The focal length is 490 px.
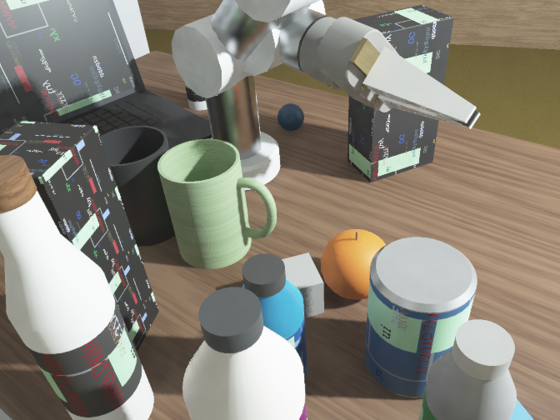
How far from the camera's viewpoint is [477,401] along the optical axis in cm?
26.7

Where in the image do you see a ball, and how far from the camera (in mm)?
(290, 117), 708 mm

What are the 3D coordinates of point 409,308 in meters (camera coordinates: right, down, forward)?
(0.086, 0.065, 0.325)

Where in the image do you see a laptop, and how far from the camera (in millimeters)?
(28, 75), 740 millimeters

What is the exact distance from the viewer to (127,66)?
2.733 ft

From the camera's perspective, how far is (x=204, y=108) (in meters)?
0.808

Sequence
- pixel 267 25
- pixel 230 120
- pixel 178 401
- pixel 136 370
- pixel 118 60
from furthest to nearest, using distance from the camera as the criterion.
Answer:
pixel 118 60, pixel 230 120, pixel 267 25, pixel 178 401, pixel 136 370

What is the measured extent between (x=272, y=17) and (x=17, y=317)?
0.308m

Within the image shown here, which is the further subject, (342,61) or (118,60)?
(118,60)

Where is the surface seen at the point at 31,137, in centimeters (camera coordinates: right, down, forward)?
(-17.2, -5.0, 34.4)

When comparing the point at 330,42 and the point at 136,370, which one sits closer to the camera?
the point at 136,370

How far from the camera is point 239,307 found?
0.237m

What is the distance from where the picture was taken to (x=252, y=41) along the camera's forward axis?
1.636 feet

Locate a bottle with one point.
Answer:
(59, 300)

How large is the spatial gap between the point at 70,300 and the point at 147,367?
0.159 meters

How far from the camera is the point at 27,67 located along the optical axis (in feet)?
2.416

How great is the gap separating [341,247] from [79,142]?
9.19 inches

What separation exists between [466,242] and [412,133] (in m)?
0.154

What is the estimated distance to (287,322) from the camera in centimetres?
34.7

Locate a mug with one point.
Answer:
[211, 202]

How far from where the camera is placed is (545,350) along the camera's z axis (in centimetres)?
41.4
